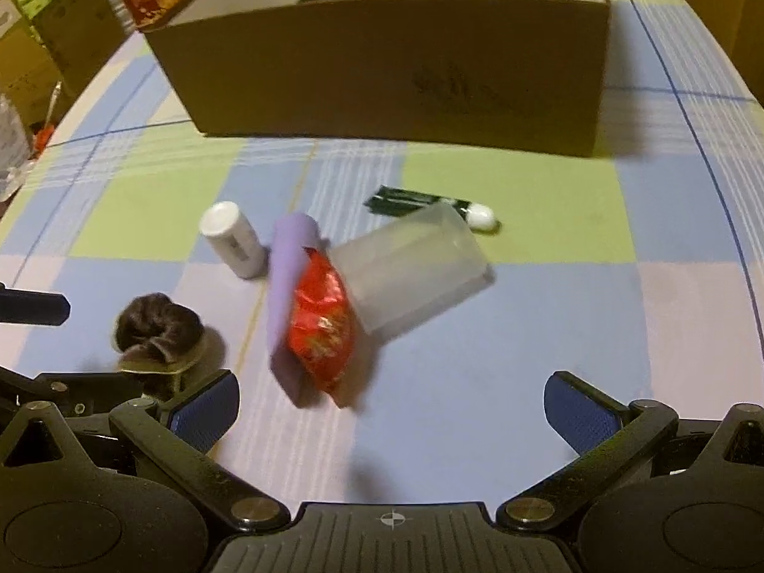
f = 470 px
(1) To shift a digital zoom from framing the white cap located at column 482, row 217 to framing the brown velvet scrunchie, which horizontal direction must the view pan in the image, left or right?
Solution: left
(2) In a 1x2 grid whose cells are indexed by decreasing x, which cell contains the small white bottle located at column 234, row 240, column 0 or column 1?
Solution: column 1
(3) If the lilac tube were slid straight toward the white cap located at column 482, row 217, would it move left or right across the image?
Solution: right
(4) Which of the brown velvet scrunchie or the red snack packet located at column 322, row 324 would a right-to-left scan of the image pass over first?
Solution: the red snack packet
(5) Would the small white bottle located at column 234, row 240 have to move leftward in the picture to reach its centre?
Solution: no
